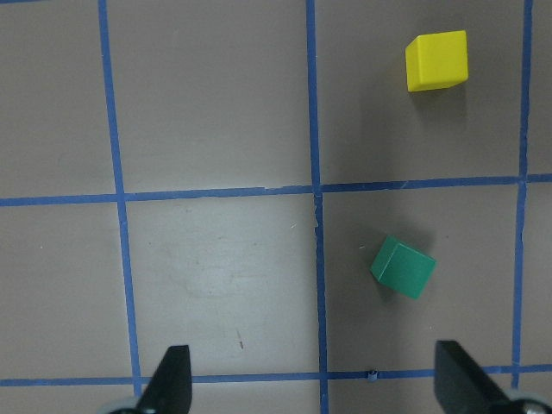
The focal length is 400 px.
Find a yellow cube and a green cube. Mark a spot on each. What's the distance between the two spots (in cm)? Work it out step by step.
Yellow cube: pixel (435, 55), depth ≈ 41.1 cm
Green cube: pixel (401, 267), depth ≈ 44.1 cm
Gap in the image plane ≈ 22.3 cm
Depth gap = 44.1 - 41.1 = 3.0 cm
Straight-line distance = sqrt(gap in the image plane^2 + depth gap^2) = sqrt(22.3^2 + 3.0^2) = 22.5 cm
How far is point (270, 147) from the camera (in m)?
0.478
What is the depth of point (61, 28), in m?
0.463
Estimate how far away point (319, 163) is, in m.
0.480
